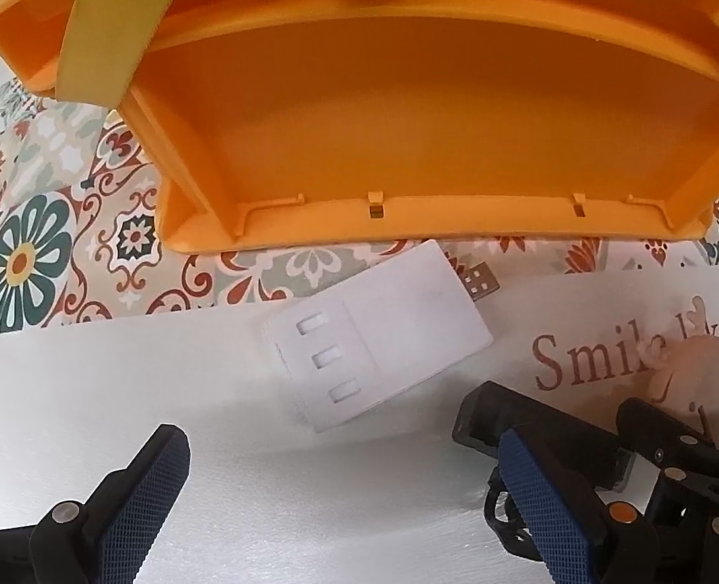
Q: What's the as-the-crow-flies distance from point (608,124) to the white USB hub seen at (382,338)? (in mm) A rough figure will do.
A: That's roughly 118 millimetres.
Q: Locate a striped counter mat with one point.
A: No striped counter mat in view, so I can't say.
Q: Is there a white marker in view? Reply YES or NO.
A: NO
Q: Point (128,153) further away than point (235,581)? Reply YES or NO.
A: YES
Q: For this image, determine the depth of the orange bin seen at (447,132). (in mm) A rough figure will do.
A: Roughly 130 millimetres from the viewpoint.
